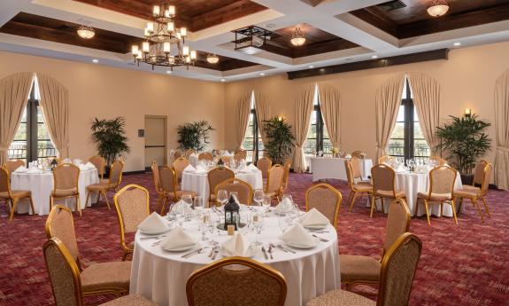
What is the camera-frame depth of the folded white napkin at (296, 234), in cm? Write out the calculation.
Edge pixels: (280, 238), (316, 238)
Actual span across the view ≈ 24.2 cm
Span in pixels = 316 - 280 = 36 px
Focal length ≈ 380 px
Depth = focal length × actual span / span in pixels = 380 × 24.2 / 36 = 255.4 cm
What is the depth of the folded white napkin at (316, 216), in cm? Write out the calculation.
Edge pixels: (300, 221), (329, 219)
Actual span across the view ≈ 23.0 cm
Span in pixels = √((329 - 300)² + (221 - 219)²) = 29 px
Depth = focal length × actual span / span in pixels = 380 × 23.0 / 29 = 301.4 cm
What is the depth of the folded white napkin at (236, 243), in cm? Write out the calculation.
Edge pixels: (220, 246), (248, 246)
Actual span across the view ≈ 18.1 cm
Span in pixels = 248 - 220 = 28 px
Depth = focal length × actual span / span in pixels = 380 × 18.1 / 28 = 245.6 cm
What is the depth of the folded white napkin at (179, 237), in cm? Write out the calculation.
Edge pixels: (161, 242), (198, 242)
Actual span across the view ≈ 24.5 cm
Span in pixels = 198 - 161 = 37 px
Depth = focal length × actual span / span in pixels = 380 × 24.5 / 37 = 251.6 cm
